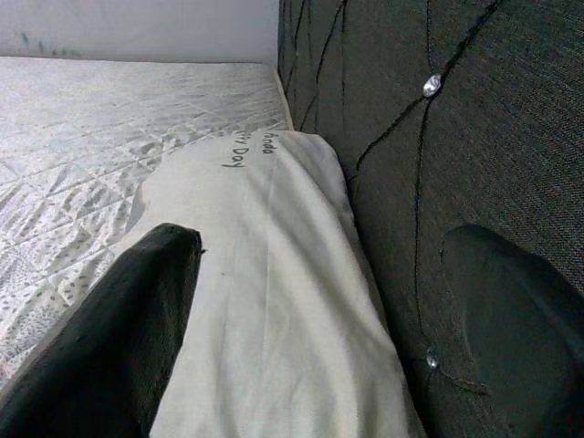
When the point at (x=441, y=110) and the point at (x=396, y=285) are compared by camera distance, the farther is the point at (x=396, y=285).
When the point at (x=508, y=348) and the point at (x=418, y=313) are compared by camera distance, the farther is the point at (x=418, y=313).
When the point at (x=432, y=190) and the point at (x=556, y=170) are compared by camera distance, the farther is the point at (x=432, y=190).
